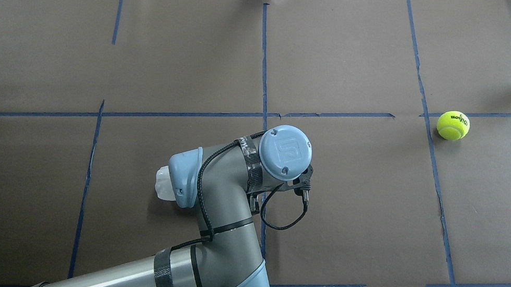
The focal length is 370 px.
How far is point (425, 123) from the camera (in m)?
0.894
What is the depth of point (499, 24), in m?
0.998
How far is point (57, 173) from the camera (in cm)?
83.8
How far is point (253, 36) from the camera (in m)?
0.978
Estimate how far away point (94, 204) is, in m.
0.817
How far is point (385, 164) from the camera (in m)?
0.858
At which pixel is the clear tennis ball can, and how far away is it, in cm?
(163, 186), 76.6 cm
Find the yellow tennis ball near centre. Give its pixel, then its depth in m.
(453, 126), 0.825 m
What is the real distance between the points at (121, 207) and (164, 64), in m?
0.382
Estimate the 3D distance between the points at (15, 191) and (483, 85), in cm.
115.1
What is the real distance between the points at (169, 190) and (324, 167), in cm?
35.1
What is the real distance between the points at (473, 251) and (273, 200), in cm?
44.6
